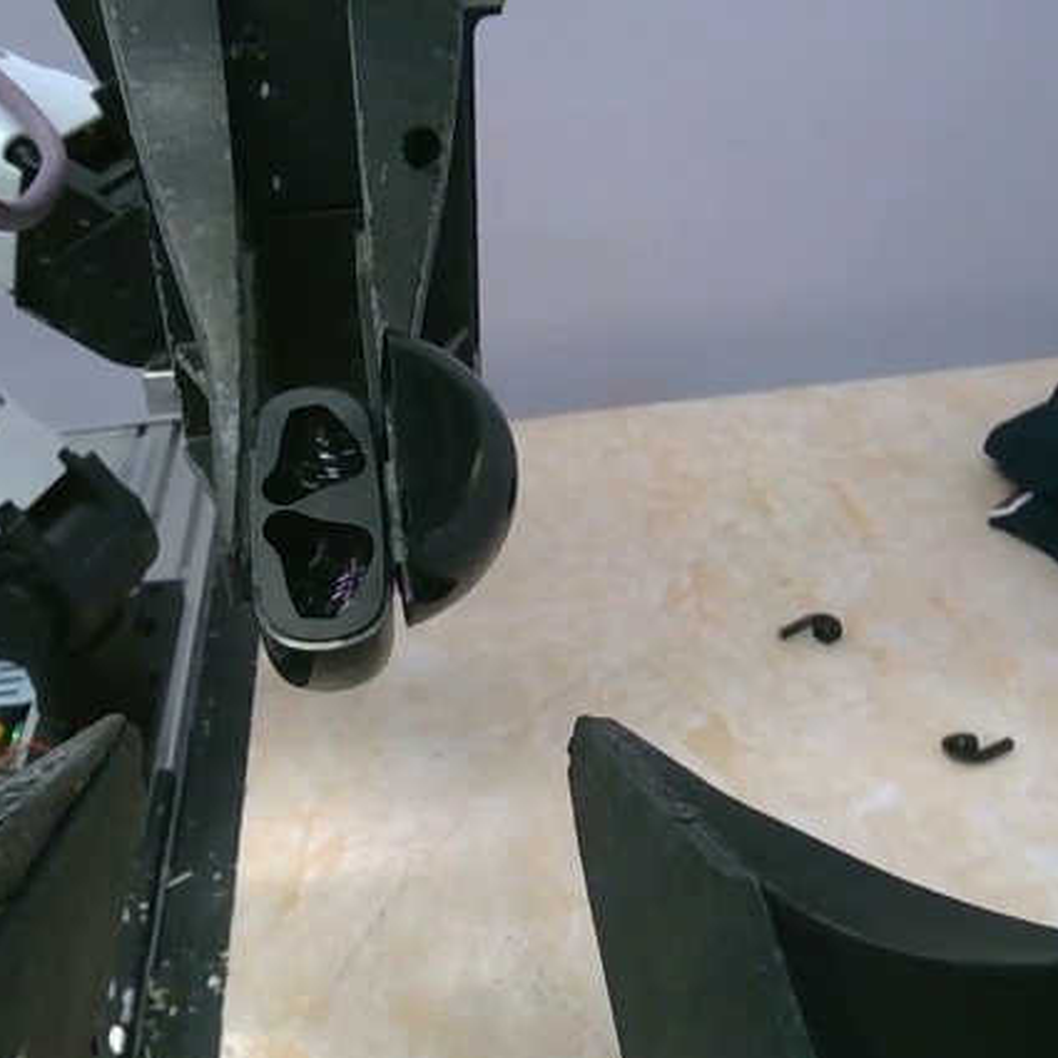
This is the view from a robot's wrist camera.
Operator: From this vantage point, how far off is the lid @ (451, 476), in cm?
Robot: 13.0 centimeters.
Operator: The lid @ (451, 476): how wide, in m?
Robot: 0.016 meters.
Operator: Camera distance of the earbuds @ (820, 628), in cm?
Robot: 53.7 centimeters.
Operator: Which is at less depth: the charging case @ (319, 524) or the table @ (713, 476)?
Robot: The charging case.
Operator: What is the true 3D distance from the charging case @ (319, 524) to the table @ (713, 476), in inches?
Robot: 22.4 inches.
